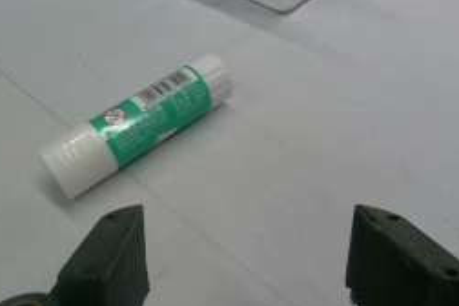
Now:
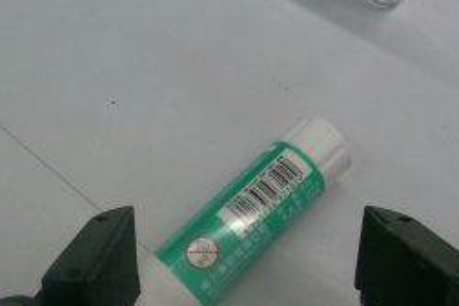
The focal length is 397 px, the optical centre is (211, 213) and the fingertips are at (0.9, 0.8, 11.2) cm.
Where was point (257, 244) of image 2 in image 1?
[155, 118]
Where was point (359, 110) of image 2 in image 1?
[254, 68]
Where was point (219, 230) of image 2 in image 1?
[128, 106]
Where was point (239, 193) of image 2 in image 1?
[147, 88]
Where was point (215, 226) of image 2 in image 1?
[127, 104]
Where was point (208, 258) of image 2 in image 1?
[118, 119]
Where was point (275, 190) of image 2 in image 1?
[170, 86]
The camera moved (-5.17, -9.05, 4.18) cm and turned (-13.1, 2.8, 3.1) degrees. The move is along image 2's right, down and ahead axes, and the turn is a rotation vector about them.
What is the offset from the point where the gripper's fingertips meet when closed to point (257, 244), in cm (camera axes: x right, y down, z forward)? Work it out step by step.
Same point in image 1: (155, 118)
Lens distortion: small
Without the rotation = (155, 118) rotated by (13.1, -2.8, -3.1) degrees = (121, 17)
Parallax in y = 17 - 244 = -227 px
Pixels from centre = 17 - 213 = -196 px
Depth = (focal length × move down - pixels from centre × move ahead) / parallax = (397 × (-9.05) - (-196) × 4.18) / (-227) = (-3592.85 - (-819.28)) / (-227) = -2773.57 / (-227) = 12.2 cm
Right of the camera = (x - centre x) × depth / focal length = (257 - 211) × 12.2 / 397 = 1.4 cm
Down from the camera = (y - centre y) × depth / focal length = (244 - 213) × 12.2 / 397 = 1.0 cm
Offset = (right, down, depth) - fingertips = (1.4, 1.0, 12.2) - (0.9, 0.8, 11.2) = (0.5, 0.2, 1.0) cm
Between the fingers? maybe
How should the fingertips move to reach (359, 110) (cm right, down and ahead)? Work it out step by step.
Same point in image 1: (254, 68)
Lens distortion: small
Without the rotation = (254, 68) rotated by (13.1, -2.8, -3.1) degrees = (227, -48)
Parallax in y = -48 - 110 = -158 px
Pixels from centre = -48 - 213 = -261 px
Depth = (focal length × move down - pixels from centre × move ahead) / parallax = (397 × (-9.05) - (-261) × 4.18) / (-158) = (-3592.85 - (-1090.98)) / (-158) = -2501.87 / (-158) = 15.8 cm
Right of the camera = (x - centre x) × depth / focal length = (359 - 211) × 15.8 / 397 = 5.9 cm
Down from the camera = (y - centre y) × depth / focal length = (110 - 213) × 15.8 / 397 = -4.1 cm
Offset = (right, down, depth) - fingertips = (5.9, -4.1, 15.8) - (0.9, 0.8, 11.2) = (5.0, -4.9, 4.6) cm
Between the fingers? no
